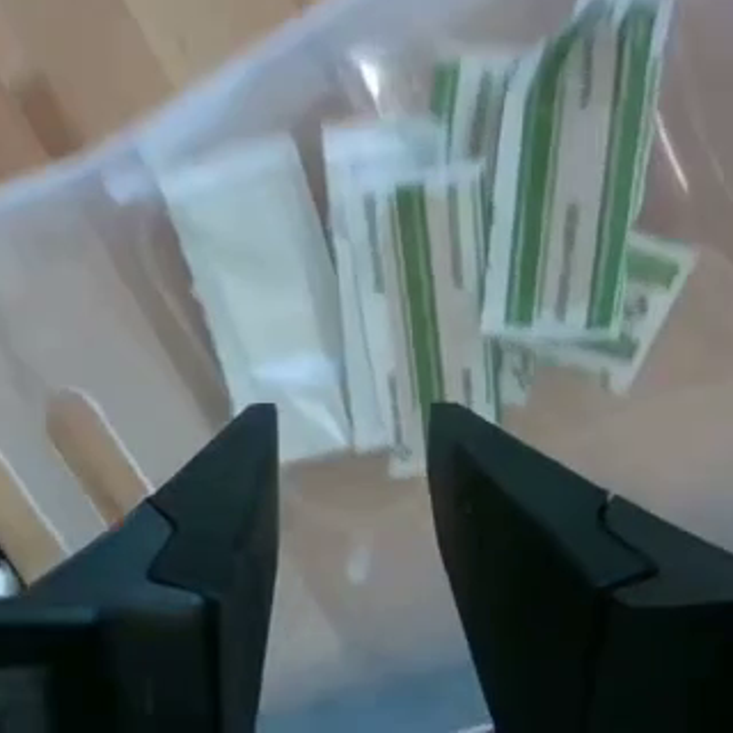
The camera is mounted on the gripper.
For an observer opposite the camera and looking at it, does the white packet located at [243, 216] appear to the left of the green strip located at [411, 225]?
No.
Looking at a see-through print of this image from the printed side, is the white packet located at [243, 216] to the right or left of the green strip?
Left.
